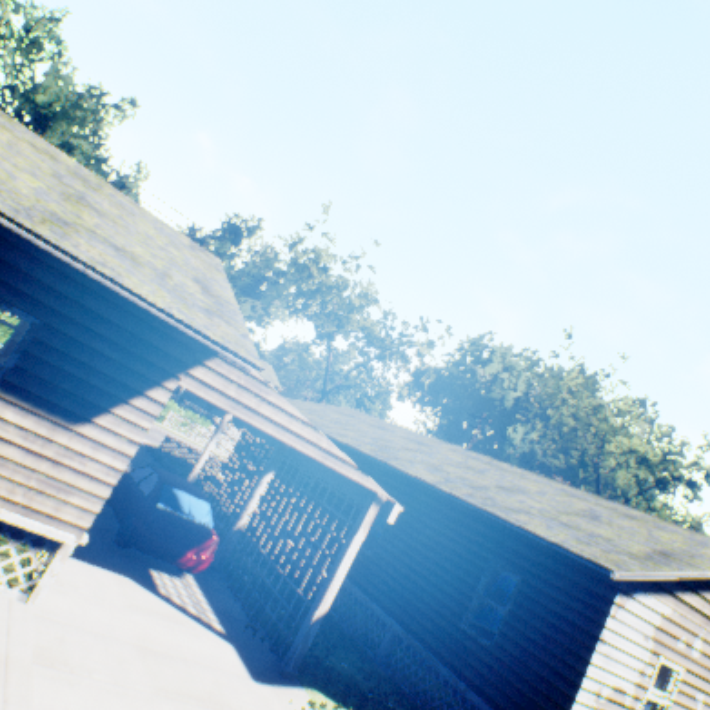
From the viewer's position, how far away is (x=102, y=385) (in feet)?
28.7

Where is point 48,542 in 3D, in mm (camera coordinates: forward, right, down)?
(8717, -4469, 2720)

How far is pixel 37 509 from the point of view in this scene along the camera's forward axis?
27.9 feet

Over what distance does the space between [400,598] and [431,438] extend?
33.6 ft

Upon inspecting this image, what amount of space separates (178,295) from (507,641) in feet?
31.6

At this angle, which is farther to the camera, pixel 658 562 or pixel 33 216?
pixel 658 562

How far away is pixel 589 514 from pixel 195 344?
10765mm

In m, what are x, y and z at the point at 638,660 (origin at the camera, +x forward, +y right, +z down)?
(11.52, 5.59, 6.00)

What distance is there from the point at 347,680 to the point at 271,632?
1.89 meters

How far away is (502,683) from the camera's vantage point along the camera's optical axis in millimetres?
11892

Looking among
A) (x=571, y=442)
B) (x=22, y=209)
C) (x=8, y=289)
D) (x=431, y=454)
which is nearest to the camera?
(x=22, y=209)

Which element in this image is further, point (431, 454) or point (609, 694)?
point (431, 454)

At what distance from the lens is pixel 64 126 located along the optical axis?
241ft

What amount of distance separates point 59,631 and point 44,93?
8587 centimetres

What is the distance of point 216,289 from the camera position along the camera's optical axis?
11.2 metres

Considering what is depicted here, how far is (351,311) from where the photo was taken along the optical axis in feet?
170

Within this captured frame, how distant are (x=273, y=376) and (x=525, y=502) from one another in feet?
183

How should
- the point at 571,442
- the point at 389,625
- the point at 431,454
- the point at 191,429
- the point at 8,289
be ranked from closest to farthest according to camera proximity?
the point at 8,289 < the point at 389,625 < the point at 431,454 < the point at 191,429 < the point at 571,442

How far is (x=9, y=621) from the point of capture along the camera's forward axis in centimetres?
791

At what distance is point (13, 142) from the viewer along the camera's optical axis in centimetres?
1035

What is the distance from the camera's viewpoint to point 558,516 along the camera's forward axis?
1354 cm

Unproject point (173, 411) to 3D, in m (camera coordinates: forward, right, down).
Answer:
(44.86, -13.78, 4.24)

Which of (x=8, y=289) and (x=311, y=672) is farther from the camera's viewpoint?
(x=311, y=672)
